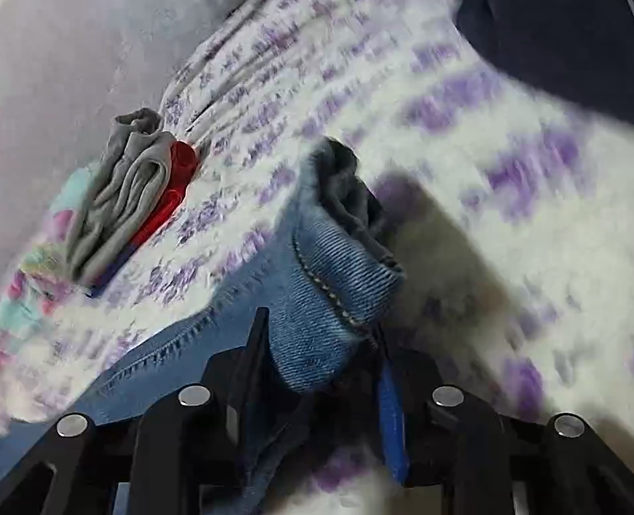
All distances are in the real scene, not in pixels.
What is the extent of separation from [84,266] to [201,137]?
290 millimetres

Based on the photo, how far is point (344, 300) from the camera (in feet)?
0.349

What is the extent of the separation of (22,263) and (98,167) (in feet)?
1.102

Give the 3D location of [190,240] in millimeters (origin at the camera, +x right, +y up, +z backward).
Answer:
(-117, 14, -368)

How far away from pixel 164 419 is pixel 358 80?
0.335 m

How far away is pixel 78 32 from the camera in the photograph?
709 mm

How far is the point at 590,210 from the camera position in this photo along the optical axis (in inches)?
4.33

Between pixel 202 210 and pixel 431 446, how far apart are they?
1.210ft

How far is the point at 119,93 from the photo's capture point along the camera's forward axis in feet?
2.684

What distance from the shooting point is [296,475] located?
0.414 ft

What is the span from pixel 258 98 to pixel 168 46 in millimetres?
390

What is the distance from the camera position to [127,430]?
7.5cm

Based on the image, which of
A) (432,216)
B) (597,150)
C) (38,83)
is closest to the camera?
(597,150)

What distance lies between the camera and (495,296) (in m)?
0.119

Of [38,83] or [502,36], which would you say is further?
[38,83]

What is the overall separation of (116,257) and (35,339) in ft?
1.184

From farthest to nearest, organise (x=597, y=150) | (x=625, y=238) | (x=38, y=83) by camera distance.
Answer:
1. (x=38, y=83)
2. (x=597, y=150)
3. (x=625, y=238)

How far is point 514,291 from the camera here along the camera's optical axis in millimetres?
115

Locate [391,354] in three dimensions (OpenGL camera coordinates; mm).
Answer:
(18, -23, -95)

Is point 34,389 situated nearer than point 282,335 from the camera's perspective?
No

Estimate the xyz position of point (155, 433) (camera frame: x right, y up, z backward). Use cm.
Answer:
(-3.0, -3.3, -6.7)

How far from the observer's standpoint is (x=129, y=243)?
1.641 feet

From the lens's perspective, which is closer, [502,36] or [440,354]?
[440,354]
